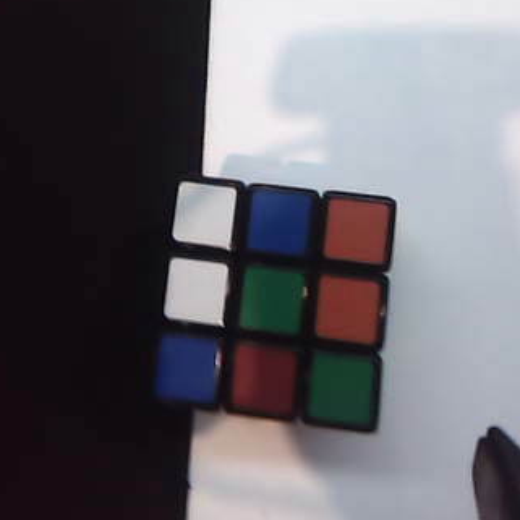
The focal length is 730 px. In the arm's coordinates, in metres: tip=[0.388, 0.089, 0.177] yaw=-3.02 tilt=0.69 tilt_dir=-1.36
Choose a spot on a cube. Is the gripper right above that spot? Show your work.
Cube: pixel (276, 302)
Going straight down, the gripper lands at: (266, 368)
Error right in the picture ~ 0.002 m
Error up in the picture ~ 0.016 m
Picture right, in the arm's axes = (cos(yaw), sin(yaw)) = (cos(-3.02), sin(-3.02)) = (-0.993, -0.121)
Picture up, in the arm's axes = (-sin(yaw), cos(yaw)) = (0.121, -0.993)
Move = error right * picture right + error up * picture up = 0.002 * (-0.993, -0.121) + 0.016 * (0.121, -0.993) = (0.000, -0.016) m
Target = tip + move = (0.388, 0.089) + (0.000, -0.016) = (0.388, 0.073) m
Distance to move = sqrt(0.000**2 + (-0.016)**2) = 0.016 m
Lined up (within 0.02 m)? 0.016 < 0.02, so yes
